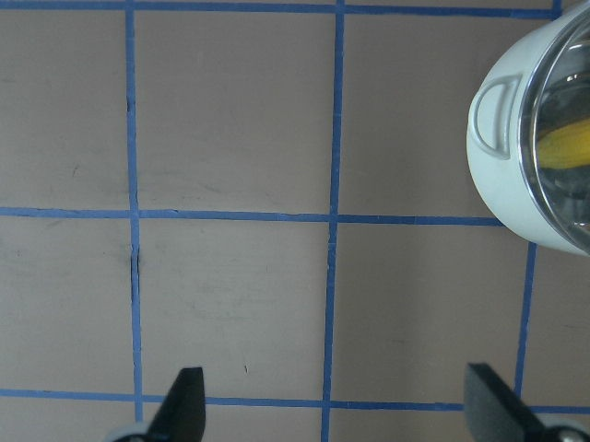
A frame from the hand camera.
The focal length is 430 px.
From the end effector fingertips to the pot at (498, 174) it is 0.33 m.
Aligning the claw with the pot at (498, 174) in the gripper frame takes 0.18 m right and 0.08 m up.
